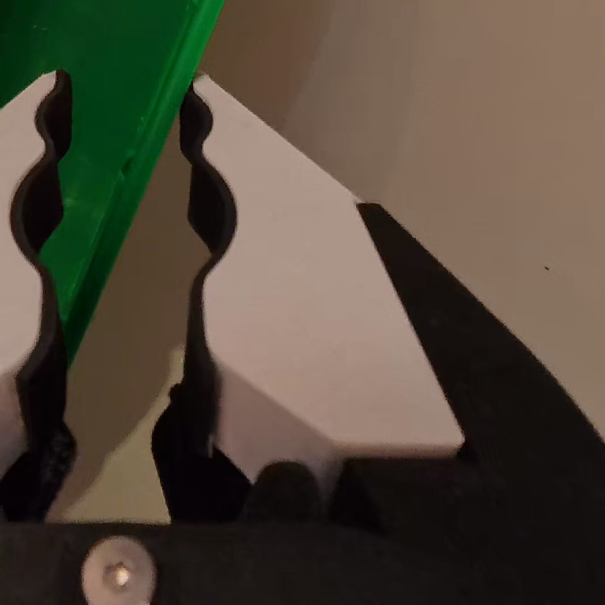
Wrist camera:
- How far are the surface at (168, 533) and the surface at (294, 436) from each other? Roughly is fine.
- Roughly 2 centimeters
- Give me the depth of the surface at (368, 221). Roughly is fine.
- Roughly 10 centimeters
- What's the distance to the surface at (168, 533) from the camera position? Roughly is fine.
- Roughly 6 centimeters
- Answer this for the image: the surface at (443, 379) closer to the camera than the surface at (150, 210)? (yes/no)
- Yes
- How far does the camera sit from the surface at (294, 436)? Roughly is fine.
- Roughly 7 centimeters
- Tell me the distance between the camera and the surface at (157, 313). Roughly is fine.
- Roughly 24 centimeters
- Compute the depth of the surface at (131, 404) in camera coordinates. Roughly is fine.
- Roughly 25 centimeters
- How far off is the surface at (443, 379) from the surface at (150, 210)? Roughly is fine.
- Roughly 17 centimeters
